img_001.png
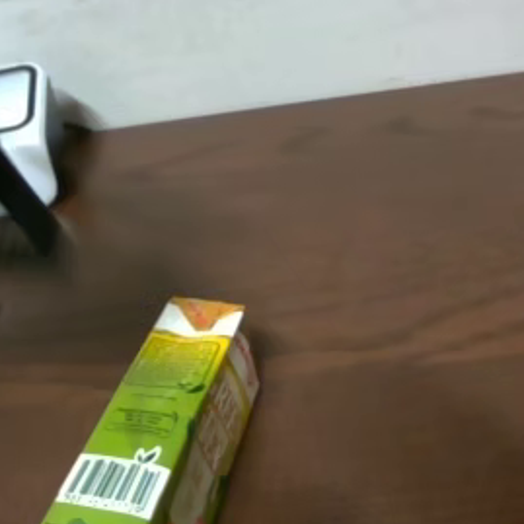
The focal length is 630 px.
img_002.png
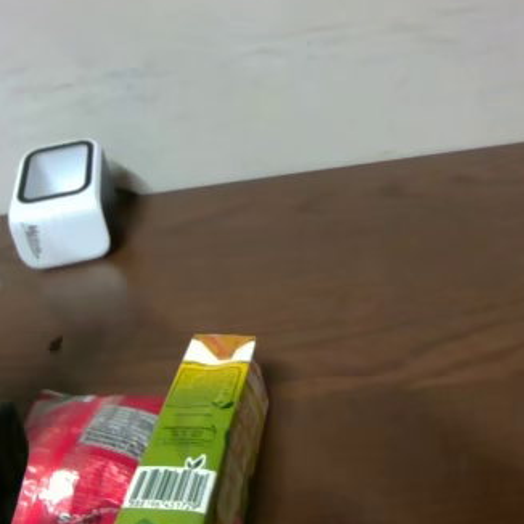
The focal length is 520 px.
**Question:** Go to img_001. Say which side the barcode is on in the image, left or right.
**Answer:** left

